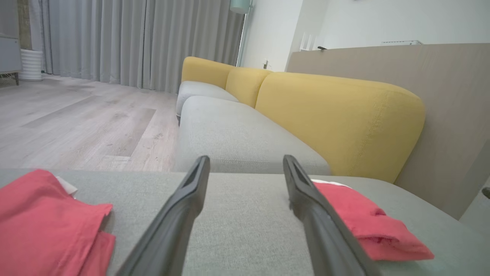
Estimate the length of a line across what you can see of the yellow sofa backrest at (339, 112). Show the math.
True size ≈ 42.7 cm
Opposite edges: (331, 171), (344, 78)
Size in pixels = √((344 - 331)² + (171 - 78)²) = 94 px
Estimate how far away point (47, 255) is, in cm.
13.3
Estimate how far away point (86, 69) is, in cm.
279.5
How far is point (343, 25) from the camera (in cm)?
151.1
